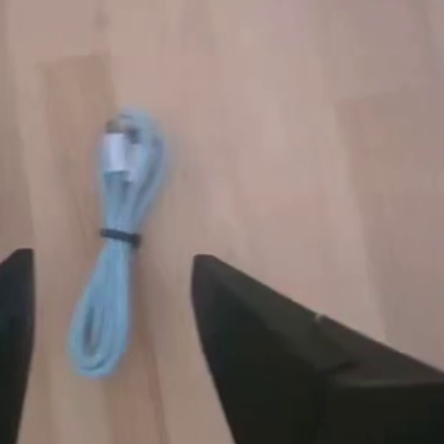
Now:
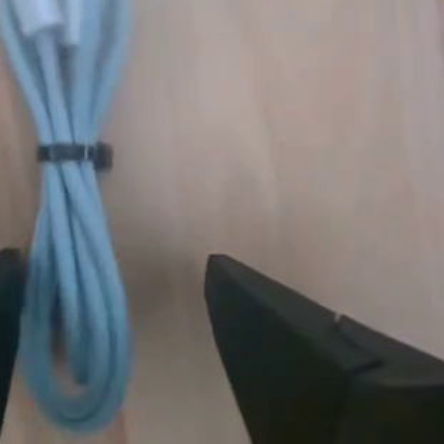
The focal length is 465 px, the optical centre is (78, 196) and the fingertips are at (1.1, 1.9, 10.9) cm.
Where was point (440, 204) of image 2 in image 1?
[353, 266]
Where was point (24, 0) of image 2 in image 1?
[106, 157]
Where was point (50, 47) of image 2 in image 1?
[117, 182]
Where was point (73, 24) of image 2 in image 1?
[132, 171]
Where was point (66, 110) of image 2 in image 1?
[118, 213]
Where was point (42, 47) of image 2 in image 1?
[112, 182]
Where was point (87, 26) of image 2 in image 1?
[139, 174]
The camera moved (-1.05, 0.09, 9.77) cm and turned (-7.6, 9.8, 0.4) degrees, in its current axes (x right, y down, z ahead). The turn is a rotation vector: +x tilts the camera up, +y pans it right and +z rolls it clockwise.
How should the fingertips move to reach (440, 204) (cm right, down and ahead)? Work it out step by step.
In image 1: (353, 266)
Lens distortion: small
With the camera's turn undone = (353, 266) rotated by (7.6, -9.8, -0.4) degrees = (253, 199)
Disparity in x = 253 − 440 = -187 px
Pixels from centre = 253 − 78 = 175 px
Depth = (focal length × move right − pixels from centre × move ahead) ÷ disparity = (465 × (-1.05) − 175 × 9.77) ÷ (-187) = (-488.25 − 1709.75) ÷ (-187) = -2198 ÷ (-187) = 11.8 cm
Right of the camera = (x − centre x) × depth ÷ focal length = (440 − 78) × 11.8 ÷ 465 = 9.2 cm
Down from the camera = (y − centre y) × depth ÷ focal length = (204 − 196) × 11.8 ÷ 465 = 0.2 cm
From the fingertips = (right, down, depth) − fingertips = (9.2, 0.2, 11.8) − (1.1, 1.9, 10.9) = (8.1, -1.7, 0.9) cm
Would the fingertips close on that exact spot? no
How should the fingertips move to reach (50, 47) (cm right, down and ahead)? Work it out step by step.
In image 1: (117, 182)
Lens distortion: small
With the camera's turn undone = (117, 182) rotated by (7.6, -9.8, -0.4) degrees = (37, 119)
Disparity in y = 119 − 47 = 72 px
Pixels from centre = 119 − 196 = -77 px
Depth = (focal length × move down − pixels from centre × move ahead) ÷ disparity = (465 × 0.09 − (-77) × 9.77) ÷ 72 = (41.85 − (-752.29)) ÷ 72 = 794.14 ÷ 72 = 11.0 cm
Right of the camera = (x − centre x) × depth ÷ focal length = (50 − 78) × 11.0 ÷ 465 = -0.7 cm
Down from the camera = (y − centre y) × depth ÷ focal length = (47 − 196) × 11.0 ÷ 465 = -3.5 cm
From the fingertips = (right, down, depth) − fingertips = (-0.7, -3.5, 11.0) − (1.1, 1.9, 10.9) = (-1.8, -5.4, 0.1) cm
Would the fingertips close on that exact spot? no
